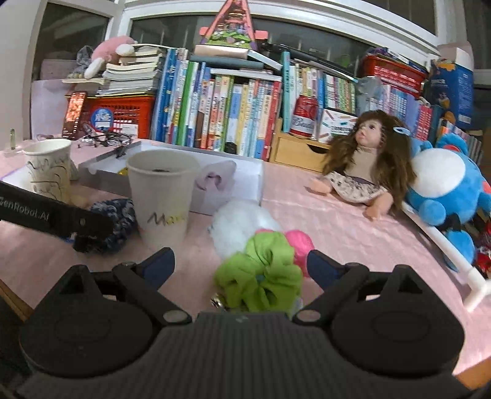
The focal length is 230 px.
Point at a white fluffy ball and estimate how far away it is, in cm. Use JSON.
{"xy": [242, 221], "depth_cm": 23.1}
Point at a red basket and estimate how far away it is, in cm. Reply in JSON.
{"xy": [120, 115], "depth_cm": 60.9}
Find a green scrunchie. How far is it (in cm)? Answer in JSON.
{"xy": [261, 273], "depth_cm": 16.6}
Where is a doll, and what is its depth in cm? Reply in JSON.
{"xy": [365, 160], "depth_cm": 44.1}
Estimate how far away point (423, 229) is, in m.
0.319
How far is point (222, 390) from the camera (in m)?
0.032
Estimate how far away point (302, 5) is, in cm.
57.8
